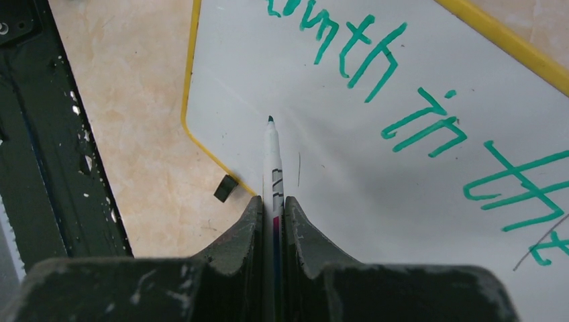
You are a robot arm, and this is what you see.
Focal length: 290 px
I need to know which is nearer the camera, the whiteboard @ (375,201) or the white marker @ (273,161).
the white marker
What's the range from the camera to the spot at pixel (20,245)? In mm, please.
317 millimeters
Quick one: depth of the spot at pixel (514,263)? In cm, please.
15.7 centimeters
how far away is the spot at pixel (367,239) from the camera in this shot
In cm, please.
21.6 centimeters
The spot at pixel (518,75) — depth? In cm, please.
11.1 centimeters
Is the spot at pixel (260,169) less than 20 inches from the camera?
yes
